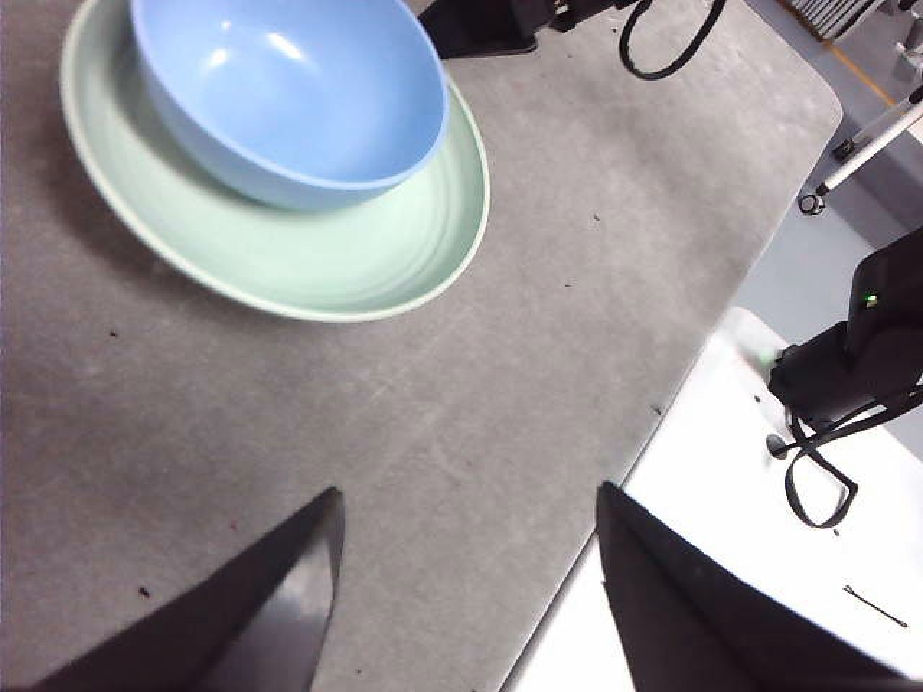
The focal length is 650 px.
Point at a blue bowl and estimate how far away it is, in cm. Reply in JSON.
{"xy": [309, 104], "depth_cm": 38.7}
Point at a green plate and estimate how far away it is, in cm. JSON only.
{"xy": [369, 260], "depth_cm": 38.2}
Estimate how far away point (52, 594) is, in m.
0.259
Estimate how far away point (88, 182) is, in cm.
34.2
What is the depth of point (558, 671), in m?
0.334
